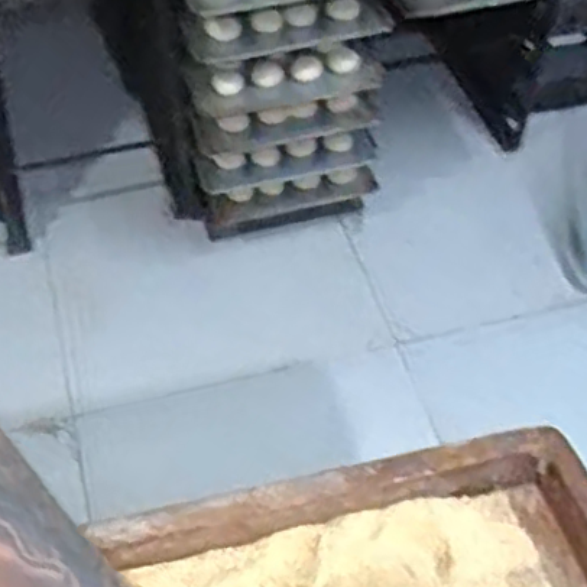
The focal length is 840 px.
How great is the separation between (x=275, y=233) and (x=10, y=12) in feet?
3.25

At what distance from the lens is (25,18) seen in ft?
7.08

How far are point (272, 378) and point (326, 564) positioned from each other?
927 millimetres

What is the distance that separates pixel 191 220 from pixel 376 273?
0.41m

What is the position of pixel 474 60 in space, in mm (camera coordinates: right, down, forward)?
(355, -448, 1798)

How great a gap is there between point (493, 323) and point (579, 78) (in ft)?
1.83

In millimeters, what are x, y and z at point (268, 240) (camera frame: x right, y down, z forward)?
(-52, -96, 1691)

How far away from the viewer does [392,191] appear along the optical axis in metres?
1.80

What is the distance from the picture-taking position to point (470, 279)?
62.99 inches

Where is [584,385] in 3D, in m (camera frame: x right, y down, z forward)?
(0.491, 0.161, 1.444)

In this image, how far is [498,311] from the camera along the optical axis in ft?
5.04

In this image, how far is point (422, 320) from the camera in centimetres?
153.5

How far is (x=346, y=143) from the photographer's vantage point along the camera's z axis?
5.066ft

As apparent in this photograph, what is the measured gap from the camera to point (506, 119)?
1.79 metres

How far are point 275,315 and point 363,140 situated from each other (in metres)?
0.34

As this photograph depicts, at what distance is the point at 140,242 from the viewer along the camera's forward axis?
1.77 meters

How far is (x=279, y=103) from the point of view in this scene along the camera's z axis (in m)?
1.49

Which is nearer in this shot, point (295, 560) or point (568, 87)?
point (295, 560)

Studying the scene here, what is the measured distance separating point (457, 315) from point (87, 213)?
808mm
